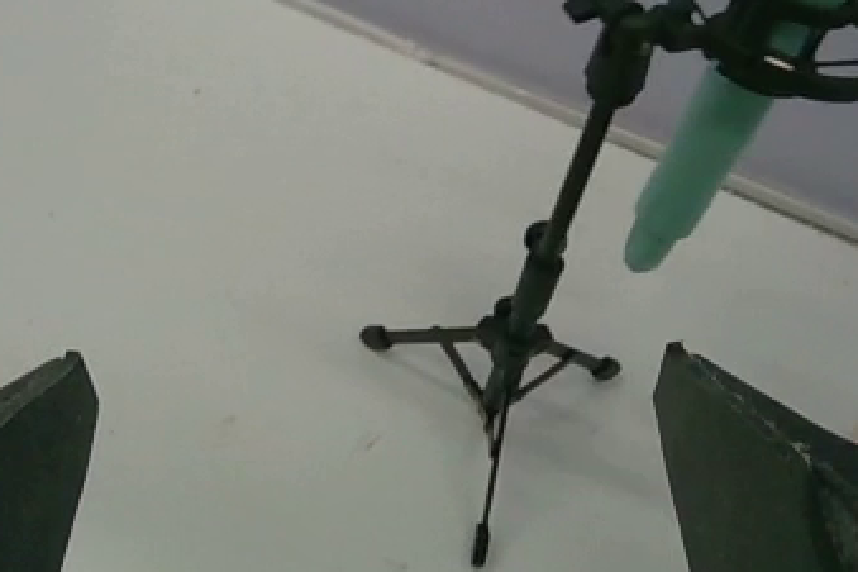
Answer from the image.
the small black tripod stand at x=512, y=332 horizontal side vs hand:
Right
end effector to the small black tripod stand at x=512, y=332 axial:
22.2 centimeters
